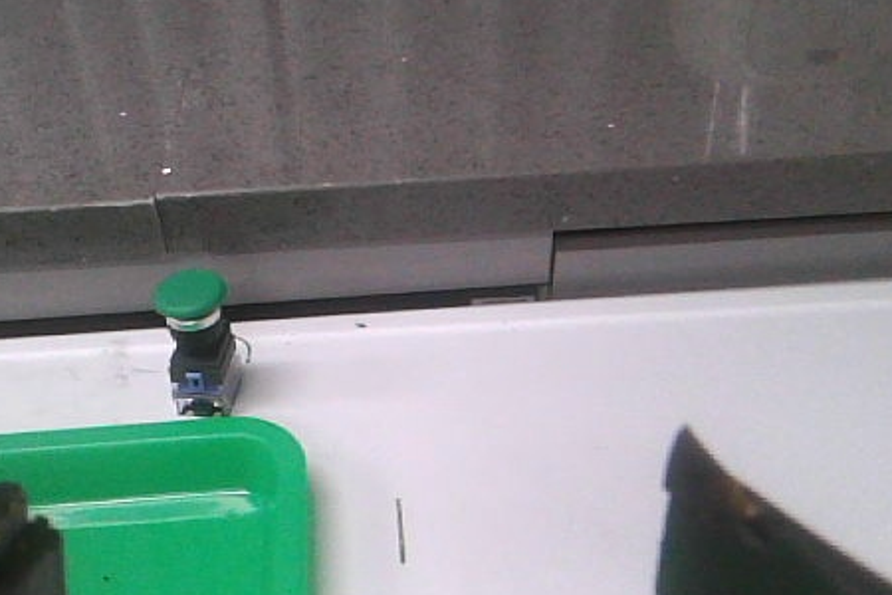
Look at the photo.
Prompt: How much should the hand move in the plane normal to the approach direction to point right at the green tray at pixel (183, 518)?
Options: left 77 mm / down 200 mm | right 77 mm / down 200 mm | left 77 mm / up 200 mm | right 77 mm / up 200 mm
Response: left 77 mm / down 200 mm

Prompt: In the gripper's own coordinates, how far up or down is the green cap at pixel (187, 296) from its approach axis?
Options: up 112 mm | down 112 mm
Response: down 112 mm

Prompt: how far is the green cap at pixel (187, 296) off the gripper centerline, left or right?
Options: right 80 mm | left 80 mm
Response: left 80 mm

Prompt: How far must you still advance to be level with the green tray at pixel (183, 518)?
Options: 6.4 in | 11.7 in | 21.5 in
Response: 11.7 in

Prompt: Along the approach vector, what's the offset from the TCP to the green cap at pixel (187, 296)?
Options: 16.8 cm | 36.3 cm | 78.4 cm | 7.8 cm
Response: 36.3 cm

